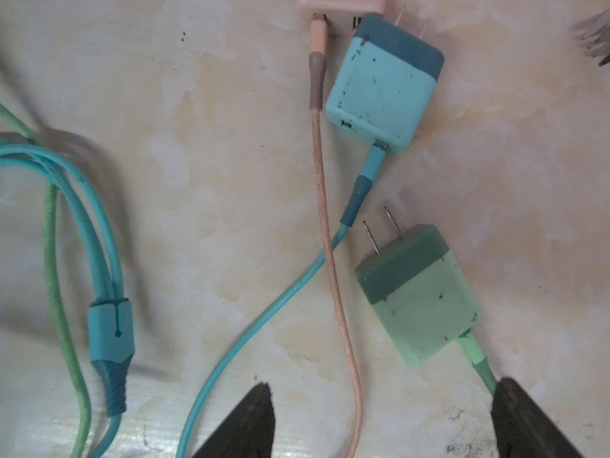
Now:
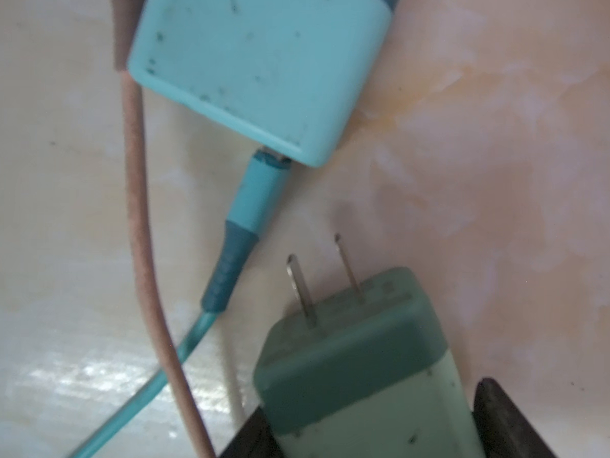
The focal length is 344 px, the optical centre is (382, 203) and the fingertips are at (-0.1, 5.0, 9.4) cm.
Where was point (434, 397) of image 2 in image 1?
[448, 272]
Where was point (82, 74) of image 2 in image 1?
[279, 113]
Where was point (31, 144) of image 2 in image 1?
[252, 146]
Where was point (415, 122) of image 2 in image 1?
[443, 136]
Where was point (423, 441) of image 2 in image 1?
[446, 296]
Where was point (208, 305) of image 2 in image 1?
[344, 221]
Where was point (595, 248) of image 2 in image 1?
[545, 205]
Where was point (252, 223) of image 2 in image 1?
[372, 176]
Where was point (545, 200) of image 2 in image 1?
[513, 178]
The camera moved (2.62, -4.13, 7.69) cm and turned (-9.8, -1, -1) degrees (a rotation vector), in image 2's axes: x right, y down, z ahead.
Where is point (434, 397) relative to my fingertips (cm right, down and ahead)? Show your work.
In image 1: (448, 272)
Lens distortion: small
Corrected for the turn = (448, 272) rotated by (9.8, 1, 1) degrees = (452, 214)
Parallax in y = 214 - 397 = -183 px
Pixels from centre = 214 - 203 = 11 px
Depth = (focal length * move down - pixels from centre * move ahead) / parallax = (344 * (-4.13) - 11 * 7.69) / (-183) = (-1420.72 - 84.59) / (-183) = -1505.31 / (-183) = 8.2 cm
Right of the camera ≈ 1.3 cm
Down from the camera ≈ 4.3 cm
Offset = (right, down, depth) - fingertips = (1.3, 4.3, 8.2) - (-0.1, 5.0, 9.4) = (1.4, -0.7, -1.2) cm
Between the fingers? maybe
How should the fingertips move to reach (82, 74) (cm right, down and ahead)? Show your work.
In image 1: (279, 113)
Lens distortion: small
Corrected for the turn = (279, 113) rotated by (9.8, 1, 1) degrees = (281, 45)
Parallax in x = 281 - 82 = 199 px
Pixels from centre = 281 - 382 = -101 px
Depth = (focal length * move right - pixels from centre * move ahead) / parallax = (344 * 2.62 - (-101) * 7.69) / 199 = (901.28 - (-776.69)) / 199 = 1677.97 / 199 = 8.4 cm
Right of the camera ≈ -7.4 cm
Down from the camera ≈ -2.9 cm
Offset = (right, down, depth) - fingertips = (-7.4, -2.9, 8.4) - (-0.1, 5.0, 9.4) = (-7.3, -7.9, -1.0) cm
Between the fingers? no
